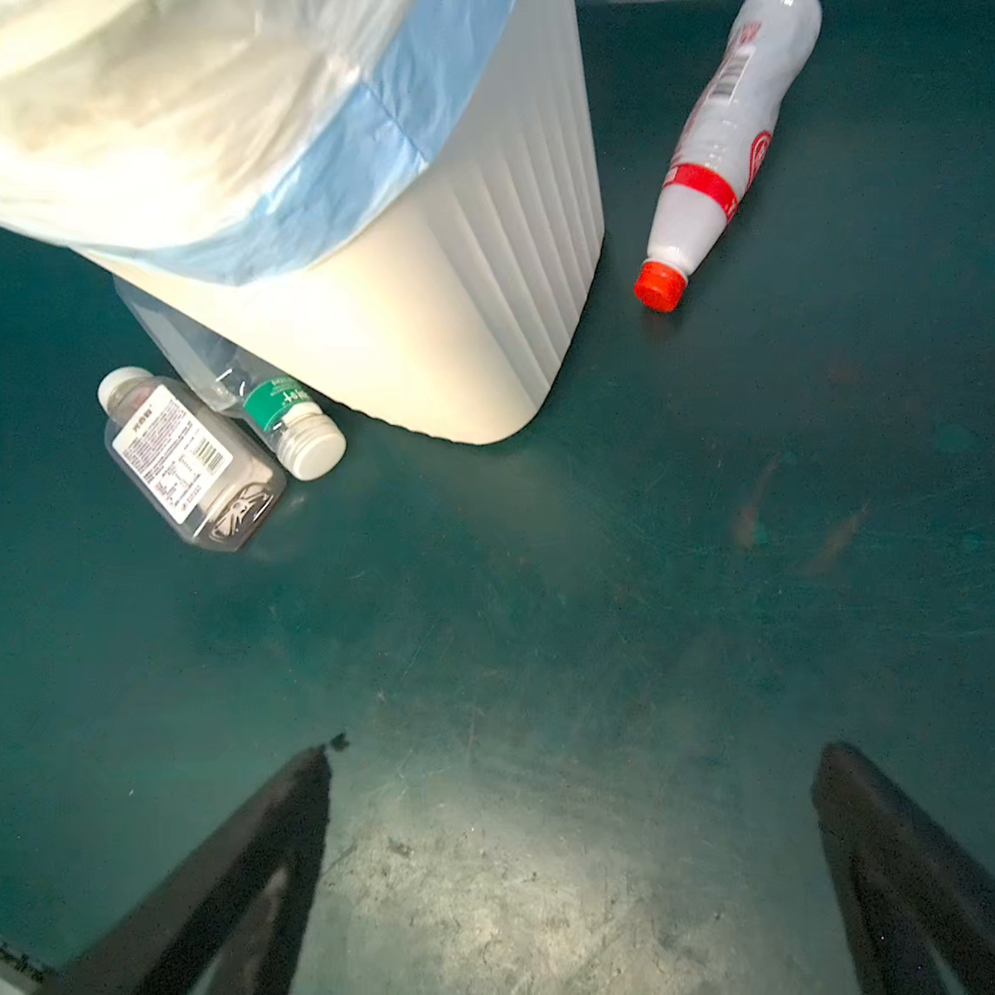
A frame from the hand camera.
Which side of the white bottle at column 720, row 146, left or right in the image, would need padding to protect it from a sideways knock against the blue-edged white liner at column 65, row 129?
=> left
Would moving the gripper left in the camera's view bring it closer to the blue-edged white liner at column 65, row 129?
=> yes
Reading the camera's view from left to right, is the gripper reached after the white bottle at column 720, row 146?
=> no
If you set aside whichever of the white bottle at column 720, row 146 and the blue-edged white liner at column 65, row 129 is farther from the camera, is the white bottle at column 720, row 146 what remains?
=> no
